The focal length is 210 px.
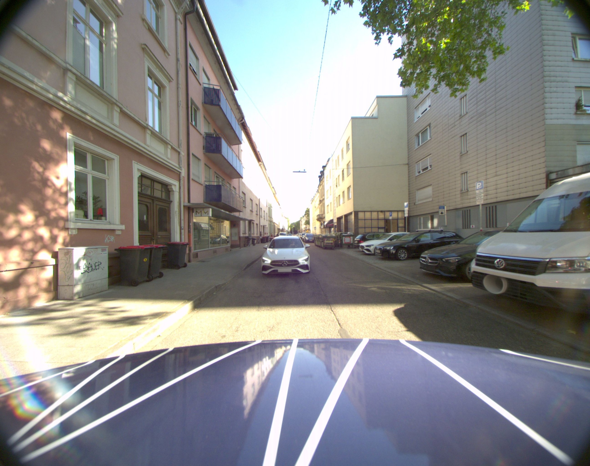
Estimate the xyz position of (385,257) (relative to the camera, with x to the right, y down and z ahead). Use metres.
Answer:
(4.63, 1.13, 10.75)

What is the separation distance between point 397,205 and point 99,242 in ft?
76.9

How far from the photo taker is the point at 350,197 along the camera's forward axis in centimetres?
2403

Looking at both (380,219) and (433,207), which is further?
(380,219)

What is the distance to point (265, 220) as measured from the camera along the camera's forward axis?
37270 millimetres

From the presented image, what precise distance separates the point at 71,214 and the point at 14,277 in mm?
1690

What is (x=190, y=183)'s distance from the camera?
1016 cm

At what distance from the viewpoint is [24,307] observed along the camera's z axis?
3.80 m

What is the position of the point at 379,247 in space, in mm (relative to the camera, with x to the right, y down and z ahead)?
(4636, 668, 11554)

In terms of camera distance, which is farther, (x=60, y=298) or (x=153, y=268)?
(x=153, y=268)

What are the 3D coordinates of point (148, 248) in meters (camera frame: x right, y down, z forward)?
(-5.32, 0.46, 7.48)

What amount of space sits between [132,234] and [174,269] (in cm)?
207

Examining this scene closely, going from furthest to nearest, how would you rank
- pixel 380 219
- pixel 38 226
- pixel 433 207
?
pixel 380 219 → pixel 433 207 → pixel 38 226

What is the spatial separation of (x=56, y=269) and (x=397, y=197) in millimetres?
24394

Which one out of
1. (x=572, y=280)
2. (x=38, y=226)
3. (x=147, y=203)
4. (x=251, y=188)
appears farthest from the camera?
(x=251, y=188)

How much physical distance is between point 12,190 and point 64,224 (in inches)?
40.0

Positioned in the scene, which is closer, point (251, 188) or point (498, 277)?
point (498, 277)

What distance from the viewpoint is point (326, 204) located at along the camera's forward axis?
39698mm

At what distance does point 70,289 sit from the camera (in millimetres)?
4292

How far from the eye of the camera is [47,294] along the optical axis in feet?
13.7

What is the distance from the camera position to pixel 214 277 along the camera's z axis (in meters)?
7.74

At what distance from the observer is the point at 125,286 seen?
542 centimetres

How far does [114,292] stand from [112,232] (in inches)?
64.1
